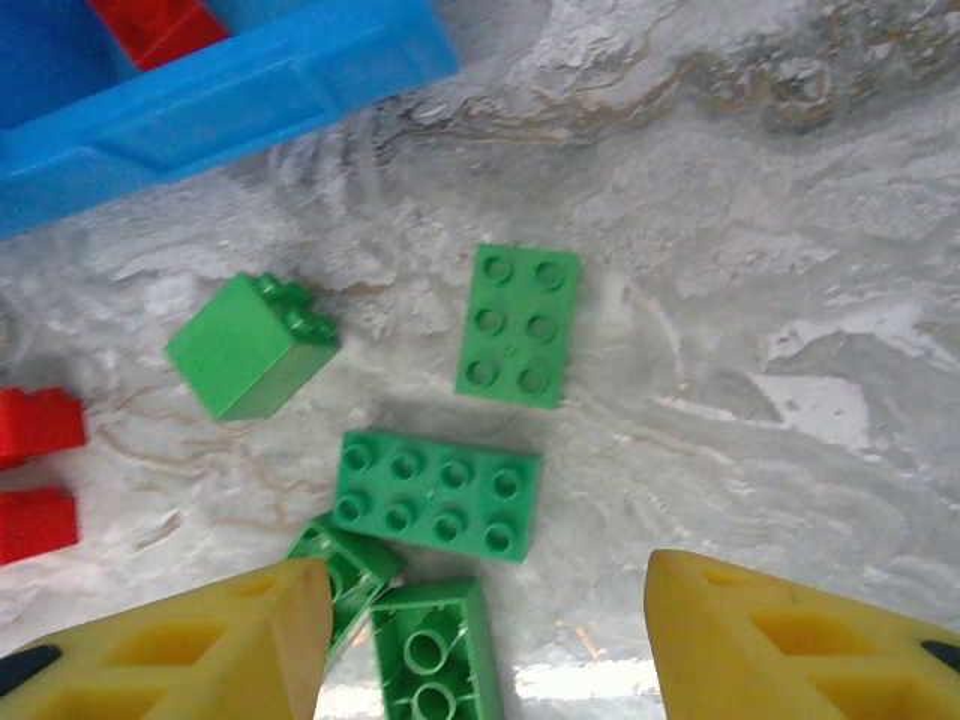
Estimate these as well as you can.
For an observer opposite the camera and looking at it, does the green brick at pixel (515, 348) appear to the right of the green lego at pixel (251, 348)? -> no
If you reflected this image in a mirror held along its side edge, would the reflection show the green lego at pixel (251, 348) to the left or right of the green brick at pixel (515, 348)? -> right
